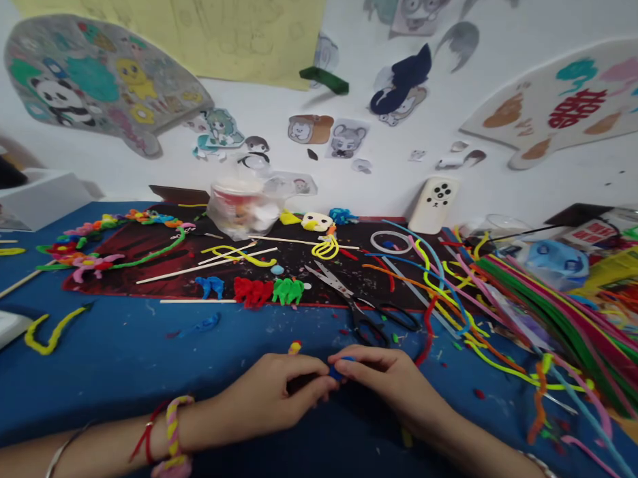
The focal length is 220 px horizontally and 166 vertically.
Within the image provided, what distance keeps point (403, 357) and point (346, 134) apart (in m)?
0.475

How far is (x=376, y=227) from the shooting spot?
0.566 metres

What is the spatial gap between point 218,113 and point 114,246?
1.191 feet

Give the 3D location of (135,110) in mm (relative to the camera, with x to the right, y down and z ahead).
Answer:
(-321, -298, 349)

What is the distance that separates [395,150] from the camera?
1.532 ft

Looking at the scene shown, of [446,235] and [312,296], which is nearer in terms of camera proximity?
[312,296]

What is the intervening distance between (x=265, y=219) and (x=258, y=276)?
0.467 feet

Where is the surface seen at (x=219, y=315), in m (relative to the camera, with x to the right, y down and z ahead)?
(-0.141, 0.143, 0.285)

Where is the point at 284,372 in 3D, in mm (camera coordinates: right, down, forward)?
(-32, 161, 188)

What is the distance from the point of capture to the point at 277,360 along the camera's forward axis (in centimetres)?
19.9

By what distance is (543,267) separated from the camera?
515 millimetres

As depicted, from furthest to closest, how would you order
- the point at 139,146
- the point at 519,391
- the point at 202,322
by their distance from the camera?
the point at 139,146 > the point at 519,391 > the point at 202,322

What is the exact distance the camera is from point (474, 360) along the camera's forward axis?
0.314 metres

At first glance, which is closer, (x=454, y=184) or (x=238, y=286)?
(x=238, y=286)

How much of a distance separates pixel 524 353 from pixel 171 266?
1.854 ft

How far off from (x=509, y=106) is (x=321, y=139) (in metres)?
0.317

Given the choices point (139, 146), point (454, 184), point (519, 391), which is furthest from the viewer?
point (454, 184)

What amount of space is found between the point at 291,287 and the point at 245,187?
0.741 feet

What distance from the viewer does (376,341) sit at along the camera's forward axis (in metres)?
0.303

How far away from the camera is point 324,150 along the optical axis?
17.72 inches

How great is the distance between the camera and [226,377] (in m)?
0.229

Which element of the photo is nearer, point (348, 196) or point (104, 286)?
point (104, 286)

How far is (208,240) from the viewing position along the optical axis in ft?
1.284
